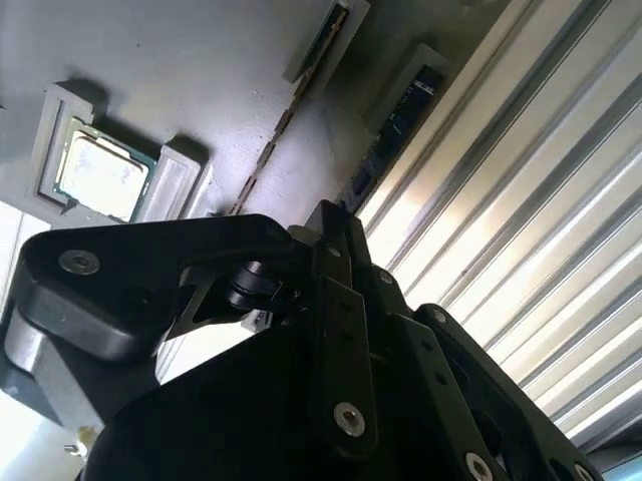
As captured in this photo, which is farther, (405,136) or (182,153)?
(182,153)

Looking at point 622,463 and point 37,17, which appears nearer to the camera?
point 37,17

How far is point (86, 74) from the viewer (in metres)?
0.160

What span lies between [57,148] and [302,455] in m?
0.166

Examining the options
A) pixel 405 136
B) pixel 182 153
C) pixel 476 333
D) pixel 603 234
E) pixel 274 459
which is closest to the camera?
pixel 274 459

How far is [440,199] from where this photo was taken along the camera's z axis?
0.189 m

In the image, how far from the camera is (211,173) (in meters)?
0.177

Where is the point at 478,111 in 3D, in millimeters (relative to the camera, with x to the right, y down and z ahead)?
(68, -55, 169)

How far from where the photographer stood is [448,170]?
18.2 cm

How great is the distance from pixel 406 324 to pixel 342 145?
96 millimetres

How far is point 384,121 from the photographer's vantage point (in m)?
0.153

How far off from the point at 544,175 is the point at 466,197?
0.117 feet

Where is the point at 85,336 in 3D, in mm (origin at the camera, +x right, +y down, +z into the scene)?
(-39, 16, 66)

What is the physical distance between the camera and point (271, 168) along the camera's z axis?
175mm

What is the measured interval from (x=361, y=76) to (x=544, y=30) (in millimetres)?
74

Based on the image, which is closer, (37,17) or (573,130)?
(37,17)

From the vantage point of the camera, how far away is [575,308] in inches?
8.48

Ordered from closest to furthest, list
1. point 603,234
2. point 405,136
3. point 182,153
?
point 405,136
point 182,153
point 603,234

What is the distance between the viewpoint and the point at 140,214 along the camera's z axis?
17.8 centimetres

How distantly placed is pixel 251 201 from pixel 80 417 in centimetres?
12.9

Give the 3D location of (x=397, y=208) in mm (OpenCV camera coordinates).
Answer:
(37, -15, 192)

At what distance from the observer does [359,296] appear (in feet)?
0.322
